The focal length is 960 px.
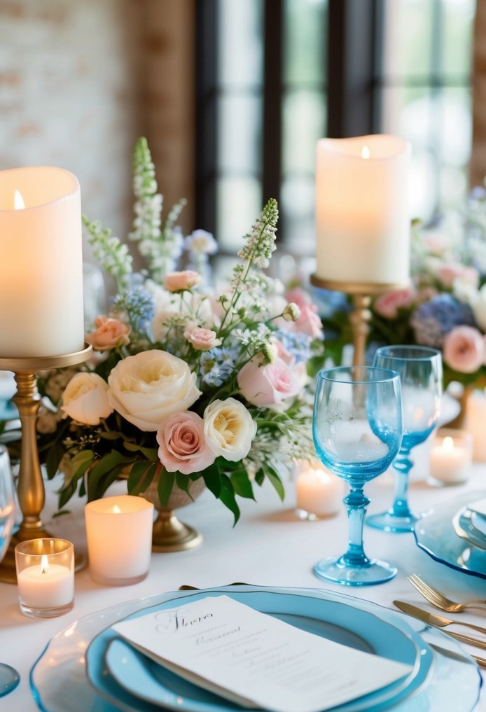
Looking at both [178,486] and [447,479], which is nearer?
[178,486]

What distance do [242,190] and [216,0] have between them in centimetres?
102

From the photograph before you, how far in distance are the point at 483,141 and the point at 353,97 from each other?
844 millimetres

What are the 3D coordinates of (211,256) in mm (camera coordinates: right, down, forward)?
(-178, -568, 5467)

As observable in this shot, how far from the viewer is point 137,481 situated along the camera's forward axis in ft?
3.70

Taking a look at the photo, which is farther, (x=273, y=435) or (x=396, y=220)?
(x=396, y=220)

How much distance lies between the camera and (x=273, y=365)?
117 cm

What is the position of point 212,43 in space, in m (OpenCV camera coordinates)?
(-0.17, -1.71, 5.26)

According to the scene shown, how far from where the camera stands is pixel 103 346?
4.01 feet

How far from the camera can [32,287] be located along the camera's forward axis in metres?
1.09

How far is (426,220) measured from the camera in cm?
447

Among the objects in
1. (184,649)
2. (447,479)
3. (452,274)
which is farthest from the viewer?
(452,274)

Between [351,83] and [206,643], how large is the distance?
413 cm

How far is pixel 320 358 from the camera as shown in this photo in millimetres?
1828

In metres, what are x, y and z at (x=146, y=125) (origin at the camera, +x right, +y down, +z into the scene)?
(-0.55, -1.31, 5.46)

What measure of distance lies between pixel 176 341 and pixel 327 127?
369 cm

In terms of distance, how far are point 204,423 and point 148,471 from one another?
113 mm

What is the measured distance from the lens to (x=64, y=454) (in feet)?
4.03

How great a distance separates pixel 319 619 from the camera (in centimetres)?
90

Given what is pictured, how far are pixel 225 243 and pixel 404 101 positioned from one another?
134 centimetres

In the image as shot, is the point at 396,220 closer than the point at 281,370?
No

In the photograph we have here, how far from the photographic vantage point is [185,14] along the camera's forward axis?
523 cm

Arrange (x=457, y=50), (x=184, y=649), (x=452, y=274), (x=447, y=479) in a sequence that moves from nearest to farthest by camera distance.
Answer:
(x=184, y=649)
(x=447, y=479)
(x=452, y=274)
(x=457, y=50)
